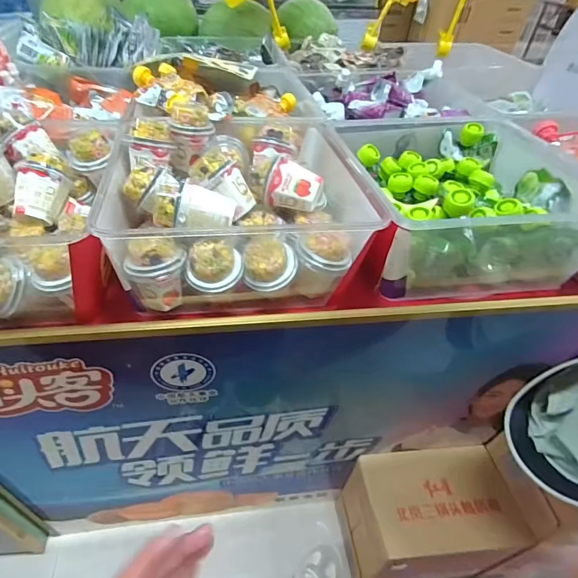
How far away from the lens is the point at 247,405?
1002mm

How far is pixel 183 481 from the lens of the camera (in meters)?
0.717

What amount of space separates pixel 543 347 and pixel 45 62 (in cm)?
109.9

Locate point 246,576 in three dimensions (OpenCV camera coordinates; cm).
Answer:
(-10.1, 64.0, 83.7)

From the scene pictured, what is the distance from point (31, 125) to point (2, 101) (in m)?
0.239

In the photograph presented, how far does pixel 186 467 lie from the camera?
2.233ft

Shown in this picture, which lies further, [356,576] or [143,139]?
[356,576]

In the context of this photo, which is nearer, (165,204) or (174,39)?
(165,204)

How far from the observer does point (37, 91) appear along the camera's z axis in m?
0.664

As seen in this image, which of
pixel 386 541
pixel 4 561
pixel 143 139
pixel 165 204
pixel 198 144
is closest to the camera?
pixel 165 204

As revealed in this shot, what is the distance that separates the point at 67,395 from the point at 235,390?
0.558 m

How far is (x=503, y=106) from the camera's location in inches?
35.31

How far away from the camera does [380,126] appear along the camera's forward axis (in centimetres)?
63.3

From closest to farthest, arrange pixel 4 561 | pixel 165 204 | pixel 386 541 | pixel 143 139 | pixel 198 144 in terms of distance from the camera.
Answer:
pixel 165 204 → pixel 143 139 → pixel 198 144 → pixel 386 541 → pixel 4 561

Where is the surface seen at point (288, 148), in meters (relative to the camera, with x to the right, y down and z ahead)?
(-0.005, -0.198, 0.532)

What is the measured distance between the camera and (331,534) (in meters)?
0.922

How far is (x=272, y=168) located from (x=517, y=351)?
53.9 centimetres

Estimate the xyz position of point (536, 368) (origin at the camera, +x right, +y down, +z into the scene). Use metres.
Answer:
(0.360, 0.117, 0.600)

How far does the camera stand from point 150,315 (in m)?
0.435

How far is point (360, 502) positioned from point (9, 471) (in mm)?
662

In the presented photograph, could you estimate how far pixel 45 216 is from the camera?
43.3 cm

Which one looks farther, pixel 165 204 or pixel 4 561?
pixel 4 561

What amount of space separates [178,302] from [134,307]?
0.177 ft
